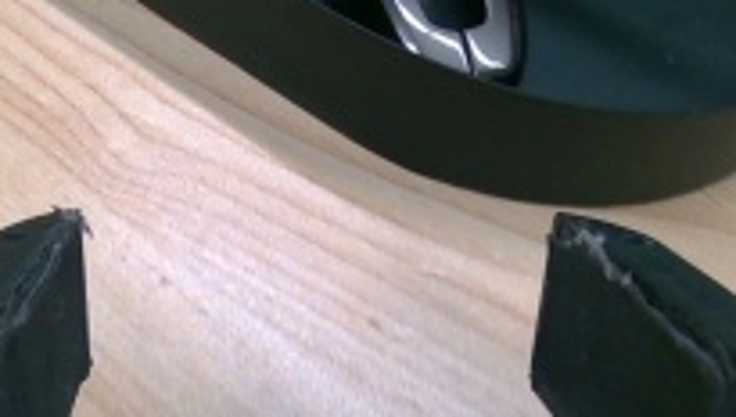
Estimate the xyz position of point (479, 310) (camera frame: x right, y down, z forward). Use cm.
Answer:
(2.1, 2.0, 15.5)

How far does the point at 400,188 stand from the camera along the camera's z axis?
0.17 meters

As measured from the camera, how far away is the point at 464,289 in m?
0.16

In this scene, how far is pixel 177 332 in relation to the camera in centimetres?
14.0

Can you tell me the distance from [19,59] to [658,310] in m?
0.15

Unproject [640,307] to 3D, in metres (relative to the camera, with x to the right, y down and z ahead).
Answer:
(0.028, 0.010, 0.086)

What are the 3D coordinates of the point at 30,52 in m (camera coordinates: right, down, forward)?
(-0.078, -0.036, 0.172)

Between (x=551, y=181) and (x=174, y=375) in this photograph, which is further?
(x=551, y=181)

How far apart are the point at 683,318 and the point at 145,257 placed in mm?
100

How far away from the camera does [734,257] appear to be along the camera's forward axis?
6.88 inches

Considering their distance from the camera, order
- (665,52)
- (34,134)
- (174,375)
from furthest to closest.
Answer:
(665,52) → (34,134) → (174,375)

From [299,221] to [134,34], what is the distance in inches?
2.53

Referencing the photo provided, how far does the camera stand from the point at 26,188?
0.497 ft

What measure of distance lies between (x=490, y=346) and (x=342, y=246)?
34mm

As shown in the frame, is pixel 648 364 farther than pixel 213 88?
No

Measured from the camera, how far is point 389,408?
140 millimetres

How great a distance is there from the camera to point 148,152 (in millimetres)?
162

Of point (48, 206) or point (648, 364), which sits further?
point (48, 206)

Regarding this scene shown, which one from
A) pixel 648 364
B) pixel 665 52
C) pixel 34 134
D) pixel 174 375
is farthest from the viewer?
pixel 665 52

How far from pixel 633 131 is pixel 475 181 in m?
0.03

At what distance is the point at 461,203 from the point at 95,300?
78mm

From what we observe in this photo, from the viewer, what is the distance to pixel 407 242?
0.16 meters

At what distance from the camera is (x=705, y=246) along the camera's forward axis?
0.574 ft
